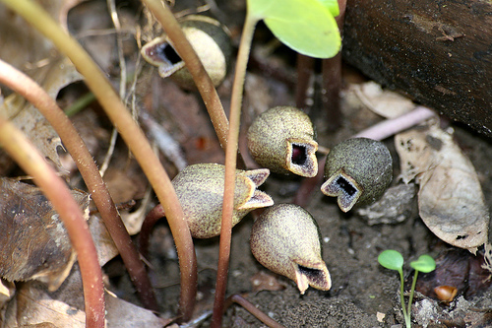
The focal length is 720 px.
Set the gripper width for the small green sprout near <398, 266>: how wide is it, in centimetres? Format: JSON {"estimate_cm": 1.5}
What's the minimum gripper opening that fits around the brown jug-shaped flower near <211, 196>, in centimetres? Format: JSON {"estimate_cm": 1.9}
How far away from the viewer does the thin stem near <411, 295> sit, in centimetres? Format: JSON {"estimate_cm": 19.9}
